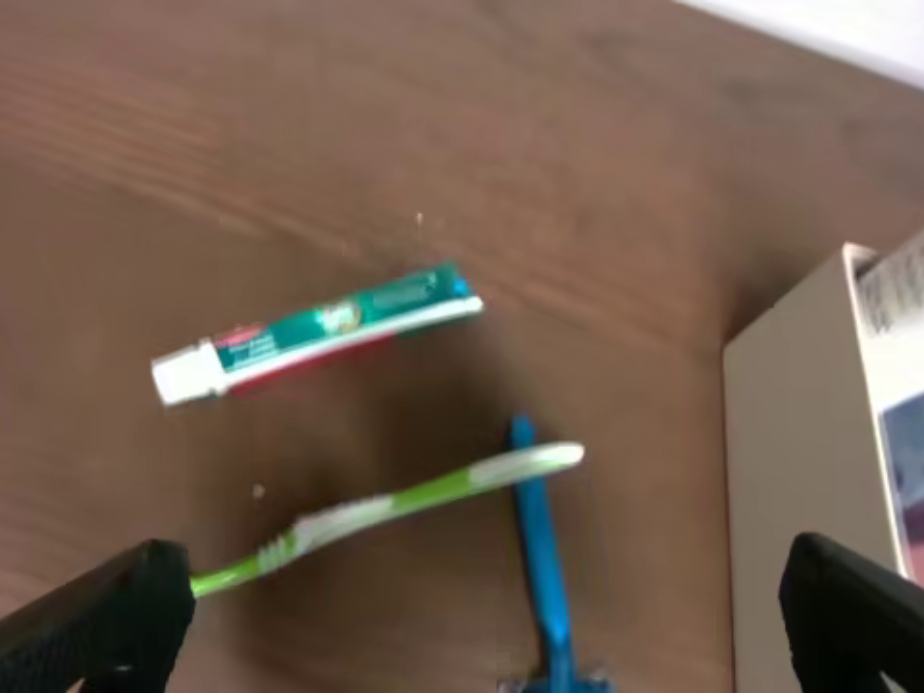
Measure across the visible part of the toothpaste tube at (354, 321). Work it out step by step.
Physical span ~ 14.4 cm
Opposite edges: (157, 384), (469, 285)
Apparent span = sqrt((469 - 157)**2 + (384 - 285)**2) = 327 px
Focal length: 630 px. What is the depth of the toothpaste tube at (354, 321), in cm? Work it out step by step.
Depth = focal length * physical span / apparent span = 630 * 14.4 / 327 = 27.7 cm
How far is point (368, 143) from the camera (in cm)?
34.7
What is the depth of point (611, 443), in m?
0.291
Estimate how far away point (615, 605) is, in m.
0.255
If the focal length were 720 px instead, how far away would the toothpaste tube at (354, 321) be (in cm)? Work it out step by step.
Depth = focal length * physical span / apparent span = 720 * 14.4 / 327 = 31.7 cm
